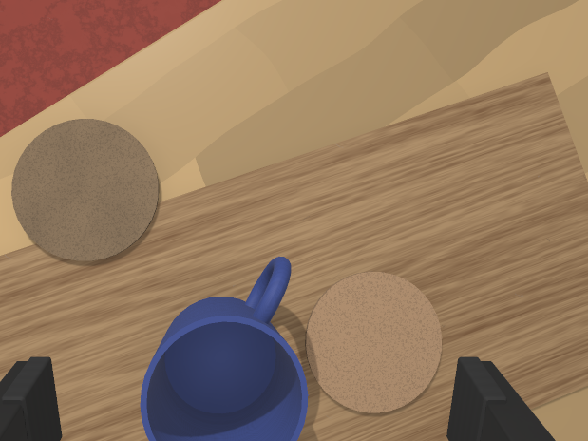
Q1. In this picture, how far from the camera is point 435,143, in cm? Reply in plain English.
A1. The distance from the camera to point 435,143 is 38.9 cm.

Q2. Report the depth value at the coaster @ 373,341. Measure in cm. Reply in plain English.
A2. The coaster @ 373,341 is at a depth of 36.9 cm.

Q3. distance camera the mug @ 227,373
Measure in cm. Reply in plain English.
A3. The image puts the mug @ 227,373 at a depth of 35.2 cm.

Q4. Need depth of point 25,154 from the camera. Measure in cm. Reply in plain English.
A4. Point 25,154 sits 33.8 cm from the camera.

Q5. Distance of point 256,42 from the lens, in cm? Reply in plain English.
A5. The distance between the lens and point 256,42 is 37.5 cm.

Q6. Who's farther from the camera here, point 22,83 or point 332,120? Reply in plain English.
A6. Out of point 22,83 and point 332,120, the one further from the camera is point 22,83.

